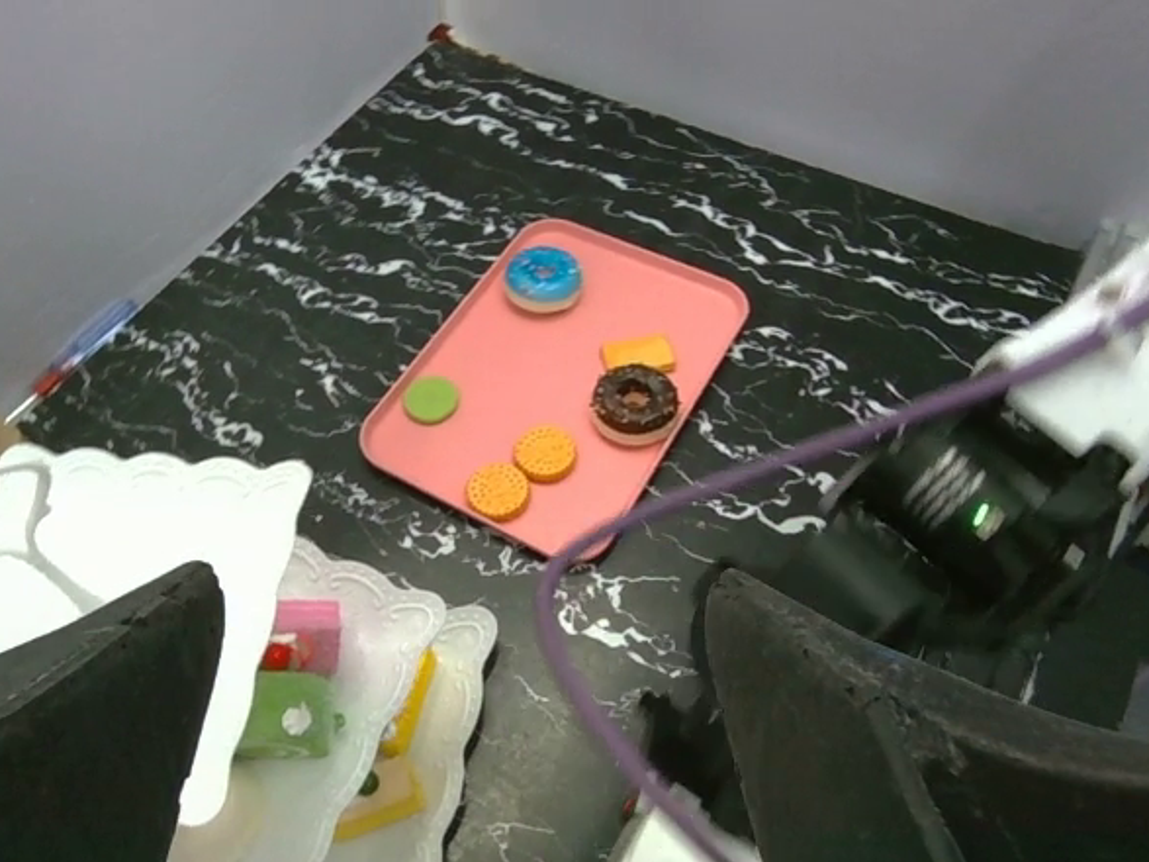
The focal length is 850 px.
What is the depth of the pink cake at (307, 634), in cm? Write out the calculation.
Actual span ≈ 3.6 cm
Opposite edges: (307, 600), (307, 670)
Apparent span = 670 − 600 = 70 px
Distance from the camera = focal length × actual span ÷ apparent span = 850 × 3.6 ÷ 70 = 43.7 cm
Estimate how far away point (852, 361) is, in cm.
69.5
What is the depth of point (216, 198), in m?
0.829
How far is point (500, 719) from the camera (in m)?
0.564
